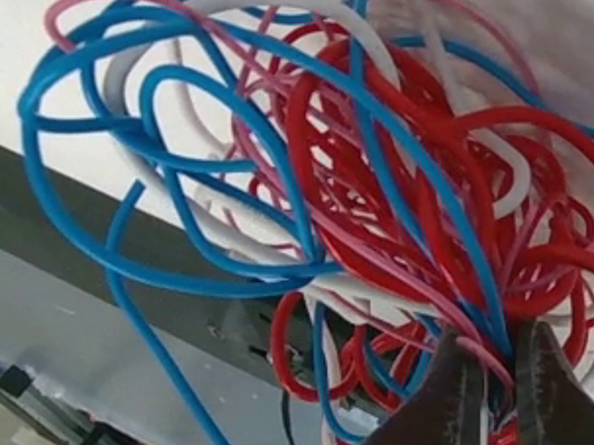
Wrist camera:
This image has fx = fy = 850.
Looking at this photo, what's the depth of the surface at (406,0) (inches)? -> Roughly 5.8 inches from the viewpoint.
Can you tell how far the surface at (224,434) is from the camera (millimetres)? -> The camera is 306 millimetres from the surface at (224,434).
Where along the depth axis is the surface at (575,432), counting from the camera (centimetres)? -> Looks like 8.8 centimetres.
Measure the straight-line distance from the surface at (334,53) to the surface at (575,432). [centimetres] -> Around 7.7 centimetres, point to point.
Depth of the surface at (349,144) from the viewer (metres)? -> Approximately 0.145 metres.
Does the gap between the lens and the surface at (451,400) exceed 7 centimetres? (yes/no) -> Yes.
